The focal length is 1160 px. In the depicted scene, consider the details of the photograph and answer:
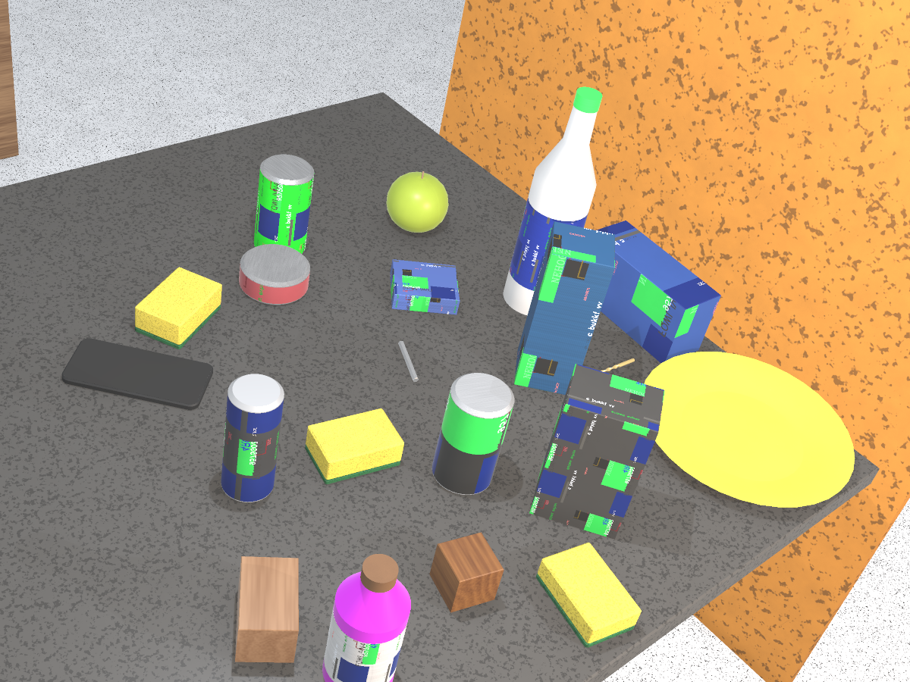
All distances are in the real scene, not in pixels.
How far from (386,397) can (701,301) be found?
0.405 metres

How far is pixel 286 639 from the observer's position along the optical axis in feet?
3.322

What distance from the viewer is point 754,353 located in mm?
1671

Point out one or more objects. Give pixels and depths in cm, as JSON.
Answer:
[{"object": "bottle", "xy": [554, 198], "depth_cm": 137.4}, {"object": "sponge", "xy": [588, 594], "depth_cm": 111.8}]

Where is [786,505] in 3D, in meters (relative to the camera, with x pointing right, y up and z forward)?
(0.363, -0.181, 1.273)

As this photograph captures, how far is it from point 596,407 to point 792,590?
0.802 metres

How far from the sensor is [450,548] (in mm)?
1108

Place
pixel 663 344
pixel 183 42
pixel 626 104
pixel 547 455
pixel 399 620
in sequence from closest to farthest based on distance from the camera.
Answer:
1. pixel 399 620
2. pixel 547 455
3. pixel 663 344
4. pixel 626 104
5. pixel 183 42

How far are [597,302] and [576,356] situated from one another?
81mm

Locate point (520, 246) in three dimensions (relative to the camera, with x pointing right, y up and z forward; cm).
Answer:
(8.1, 11.7, 144.3)

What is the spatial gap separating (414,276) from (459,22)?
2270mm

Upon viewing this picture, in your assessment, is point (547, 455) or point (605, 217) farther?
point (605, 217)

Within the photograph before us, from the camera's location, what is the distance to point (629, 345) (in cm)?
147.5

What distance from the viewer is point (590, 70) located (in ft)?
5.679

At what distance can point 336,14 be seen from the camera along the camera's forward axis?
3.438 meters

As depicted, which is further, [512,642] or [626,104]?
[626,104]

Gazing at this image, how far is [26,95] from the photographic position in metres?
2.802

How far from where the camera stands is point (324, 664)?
40.24 inches
